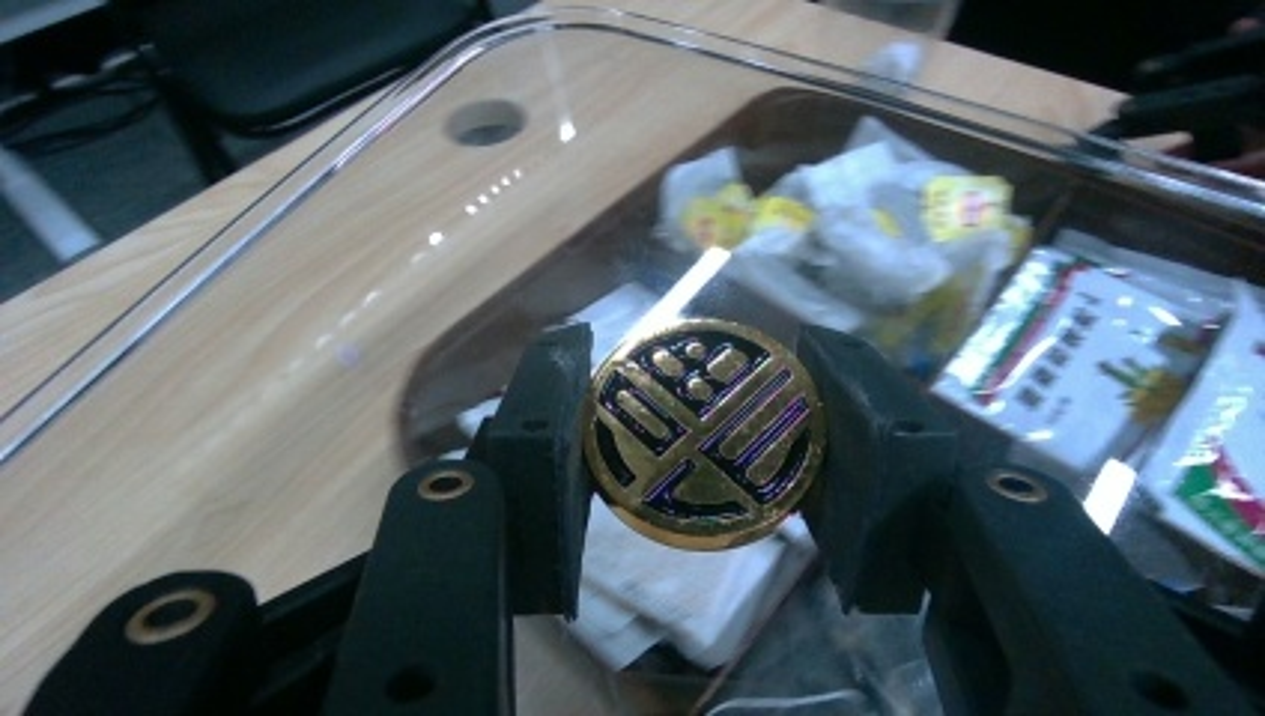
Find the true width of the yellow tag at (965, 201).
Roughly 0.032 m.
The round gold medallion at (705, 422) to the yellow tag at (965, 201), how far?
Roughly 0.234 m.
Camera-to-yellow tag at (965, 201) range?
Roughly 0.271 m.
Find the distance between the round gold medallion and the camera.
Roughly 0.091 m.
